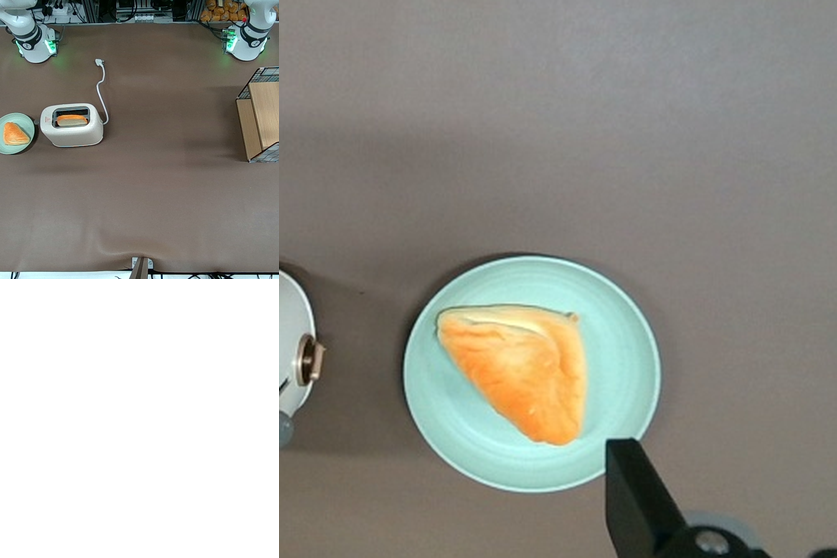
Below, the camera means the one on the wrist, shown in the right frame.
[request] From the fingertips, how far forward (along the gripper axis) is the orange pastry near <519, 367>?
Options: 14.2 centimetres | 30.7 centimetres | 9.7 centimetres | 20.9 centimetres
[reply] 30.7 centimetres
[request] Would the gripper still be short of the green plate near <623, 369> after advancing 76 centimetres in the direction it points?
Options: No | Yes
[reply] No
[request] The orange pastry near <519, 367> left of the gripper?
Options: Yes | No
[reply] No
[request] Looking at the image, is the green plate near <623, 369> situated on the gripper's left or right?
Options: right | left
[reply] right
